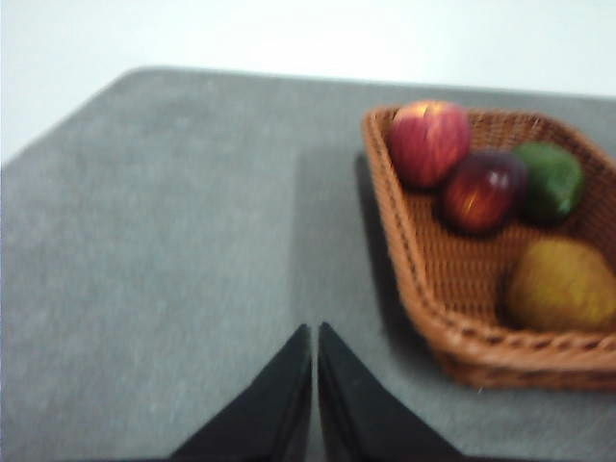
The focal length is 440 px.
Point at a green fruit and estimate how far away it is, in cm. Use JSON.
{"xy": [551, 180], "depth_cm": 32.8}
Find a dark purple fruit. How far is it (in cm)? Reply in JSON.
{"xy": [482, 191], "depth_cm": 30.8}
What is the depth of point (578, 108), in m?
0.649
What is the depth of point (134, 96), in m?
0.574
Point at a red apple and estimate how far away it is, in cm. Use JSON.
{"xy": [428, 142], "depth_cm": 35.1}
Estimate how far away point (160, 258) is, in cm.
30.9
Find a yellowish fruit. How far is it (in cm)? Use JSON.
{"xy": [562, 284], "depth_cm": 23.2}
